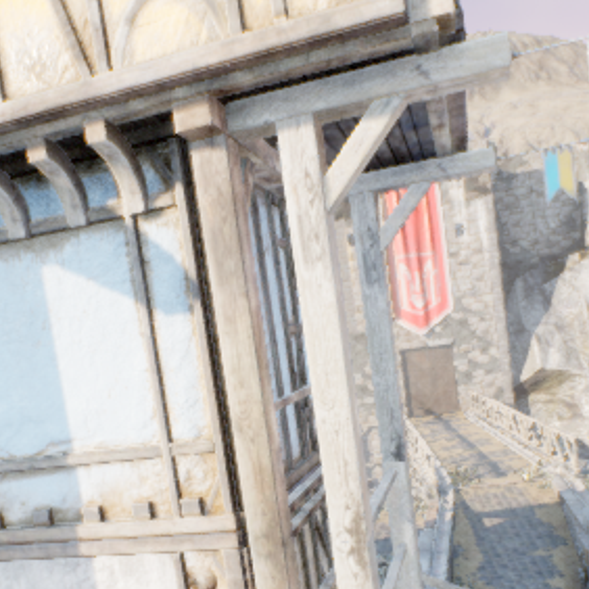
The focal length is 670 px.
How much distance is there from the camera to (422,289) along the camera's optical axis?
38.7m

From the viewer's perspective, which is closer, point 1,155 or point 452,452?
point 1,155

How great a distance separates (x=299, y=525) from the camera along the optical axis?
5257 millimetres

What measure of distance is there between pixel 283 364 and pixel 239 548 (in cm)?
220

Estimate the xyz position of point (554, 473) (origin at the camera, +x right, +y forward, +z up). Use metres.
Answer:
(8.19, 20.54, -5.69)

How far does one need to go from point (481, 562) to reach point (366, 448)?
896 inches

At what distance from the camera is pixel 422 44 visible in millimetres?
4273

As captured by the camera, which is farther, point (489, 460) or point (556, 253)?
point (556, 253)

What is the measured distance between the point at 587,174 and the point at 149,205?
134 feet

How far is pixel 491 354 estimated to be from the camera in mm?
38338

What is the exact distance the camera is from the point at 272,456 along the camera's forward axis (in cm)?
456

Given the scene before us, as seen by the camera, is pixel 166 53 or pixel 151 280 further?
pixel 151 280

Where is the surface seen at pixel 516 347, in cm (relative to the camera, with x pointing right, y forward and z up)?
(1297, 3945, -336)

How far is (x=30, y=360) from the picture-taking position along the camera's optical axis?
5267 mm

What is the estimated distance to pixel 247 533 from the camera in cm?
473

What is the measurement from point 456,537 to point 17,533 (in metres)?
14.6

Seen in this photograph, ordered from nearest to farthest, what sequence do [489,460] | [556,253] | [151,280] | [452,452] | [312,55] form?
[312,55] → [151,280] → [489,460] → [452,452] → [556,253]

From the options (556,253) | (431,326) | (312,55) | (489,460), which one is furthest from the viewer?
(556,253)

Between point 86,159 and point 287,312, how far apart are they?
99.3 inches

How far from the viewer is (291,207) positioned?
15.0 ft

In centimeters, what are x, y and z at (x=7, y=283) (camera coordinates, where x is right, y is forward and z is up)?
(-227, 534, 6)

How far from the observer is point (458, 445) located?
27619 millimetres

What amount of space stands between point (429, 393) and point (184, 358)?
35210 millimetres
